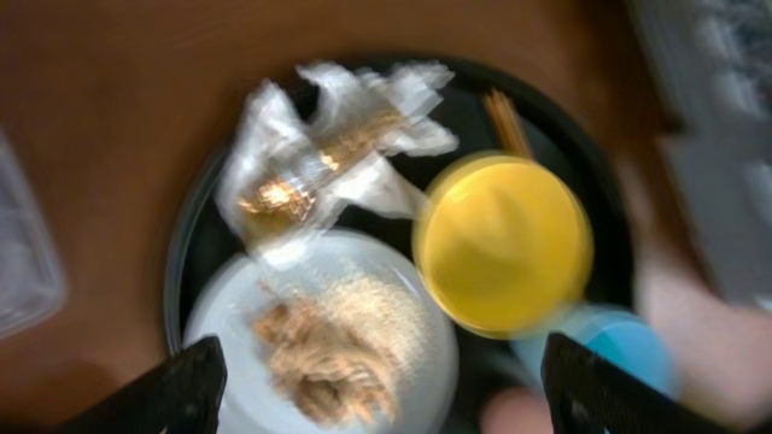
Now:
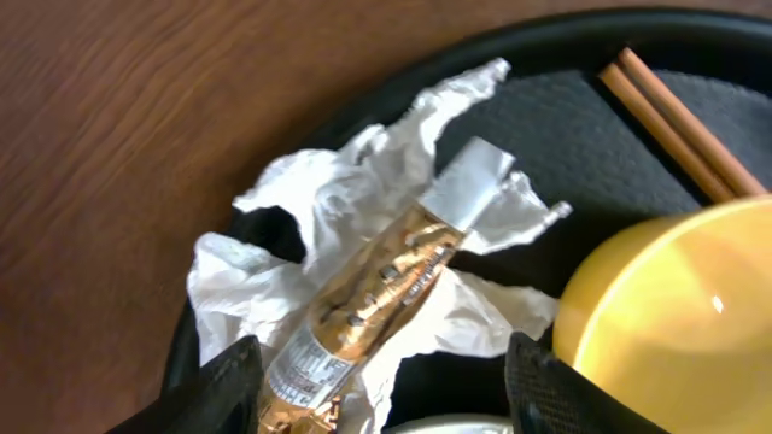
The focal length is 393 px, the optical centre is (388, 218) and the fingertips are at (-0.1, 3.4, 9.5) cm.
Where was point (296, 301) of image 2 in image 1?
[306, 137]
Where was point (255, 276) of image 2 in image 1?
[291, 118]
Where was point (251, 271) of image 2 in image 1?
[290, 116]
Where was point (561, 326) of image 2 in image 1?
[421, 209]
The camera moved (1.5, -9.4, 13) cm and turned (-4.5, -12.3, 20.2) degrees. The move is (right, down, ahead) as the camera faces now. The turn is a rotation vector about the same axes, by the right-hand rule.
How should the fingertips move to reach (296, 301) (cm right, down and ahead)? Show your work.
Match in image 1: (306, 137)
Lens distortion: small
With the camera's turn undone = (306, 137) rotated by (4.5, 12.3, -20.2) degrees = (361, 126)
Shift in y = 126 − 301 = -175 px
Pixels from centre = 126 − 218 = -92 px
Depth = (focal length × move down − pixels from centre × move ahead) / shift = (393 × (-9.4) − (-92) × 13) / (-175) = (-3694.2 − (-1196)) / (-175) = -2498.2 / (-175) = 14.3 cm
Right of the camera = (x − centre x) × depth / focal length = (296 − 388) × 14.3 / 393 = -3.3 cm
Down from the camera = (y − centre y) × depth / focal length = (301 − 218) × 14.3 / 393 = 3.0 cm
From the fingertips = (right, down, depth) − fingertips = (-3.3, 3.0, 14.3) − (-0.1, 3.4, 9.5) = (-3.2, -0.4, 4.8) cm
Would the fingertips close on that exact spot? no
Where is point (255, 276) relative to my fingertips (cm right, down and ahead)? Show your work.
Match in image 1: (291, 118)
Lens distortion: small
With the camera's turn undone = (291, 118) rotated by (4.5, 12.3, -20.2) degrees = (342, 114)
Shift in y = 114 − 276 = -162 px
Pixels from centre = 114 − 218 = -104 px
Depth = (focal length × move down − pixels from centre × move ahead) / shift = (393 × (-9.4) − (-104) × 13) / (-162) = (-3694.2 − (-1352)) / (-162) = -2342.2 / (-162) = 14.5 cm
Right of the camera = (x − centre x) × depth / focal length = (255 − 388) × 14.5 / 393 = -4.9 cm
Down from the camera = (y − centre y) × depth / focal length = (276 − 218) × 14.5 / 393 = 2.1 cm
From the fingertips = (right, down, depth) − fingertips = (-4.9, 2.1, 14.5) − (-0.1, 3.4, 9.5) = (-4.8, -1.3, 5.0) cm
Would the fingertips close on that exact spot? no
